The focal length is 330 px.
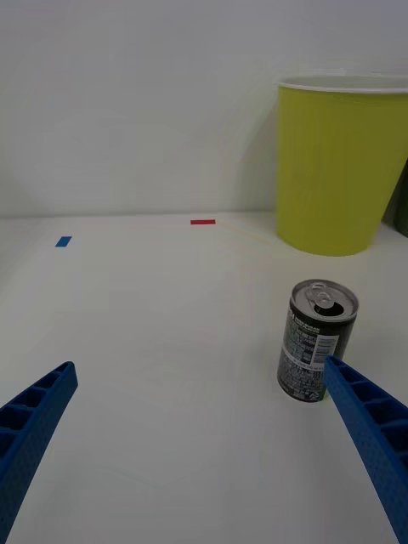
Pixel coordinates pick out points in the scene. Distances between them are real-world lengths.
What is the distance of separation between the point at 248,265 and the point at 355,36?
1.244 feet

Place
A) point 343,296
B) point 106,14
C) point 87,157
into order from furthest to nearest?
point 87,157 → point 106,14 → point 343,296

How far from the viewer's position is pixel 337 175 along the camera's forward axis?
1.424ft

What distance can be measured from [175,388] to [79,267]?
0.271m

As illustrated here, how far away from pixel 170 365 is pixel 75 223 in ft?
1.311

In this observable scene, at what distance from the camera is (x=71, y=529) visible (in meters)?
0.214

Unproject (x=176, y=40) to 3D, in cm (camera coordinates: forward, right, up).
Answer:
(49.1, -3.9, 34.6)

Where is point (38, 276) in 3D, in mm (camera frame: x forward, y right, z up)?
(481, -238, -4)

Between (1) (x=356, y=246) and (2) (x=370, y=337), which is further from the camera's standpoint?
(1) (x=356, y=246)

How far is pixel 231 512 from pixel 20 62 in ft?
2.069

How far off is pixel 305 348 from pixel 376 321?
17.2 centimetres

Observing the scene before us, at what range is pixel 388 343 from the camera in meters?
0.359

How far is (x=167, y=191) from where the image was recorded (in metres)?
0.626

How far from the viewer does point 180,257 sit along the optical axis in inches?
20.25

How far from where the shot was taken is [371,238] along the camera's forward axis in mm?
518

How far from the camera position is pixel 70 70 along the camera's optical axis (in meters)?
0.509

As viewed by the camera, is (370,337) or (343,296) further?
(370,337)

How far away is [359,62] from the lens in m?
0.514

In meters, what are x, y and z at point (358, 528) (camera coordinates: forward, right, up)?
(0.214, 0.100, -0.164)

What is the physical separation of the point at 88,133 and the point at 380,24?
47.9cm

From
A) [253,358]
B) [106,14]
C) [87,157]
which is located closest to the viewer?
[253,358]

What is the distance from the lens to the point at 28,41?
0.487 metres

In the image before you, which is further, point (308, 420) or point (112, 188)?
point (112, 188)
